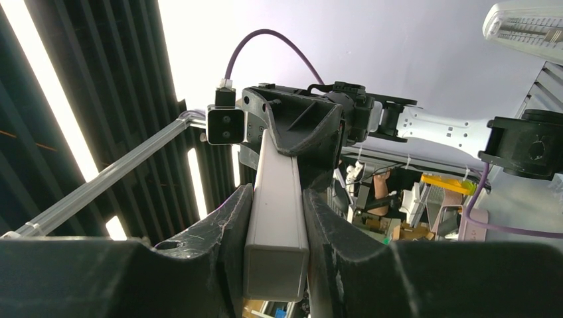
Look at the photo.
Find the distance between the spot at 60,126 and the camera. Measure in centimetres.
167.1

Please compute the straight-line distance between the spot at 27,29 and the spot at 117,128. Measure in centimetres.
87.2

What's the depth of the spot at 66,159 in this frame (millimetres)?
1805

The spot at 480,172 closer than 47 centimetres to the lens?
No.

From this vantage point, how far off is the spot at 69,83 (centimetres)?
182.3

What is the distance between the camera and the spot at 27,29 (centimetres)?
142.5

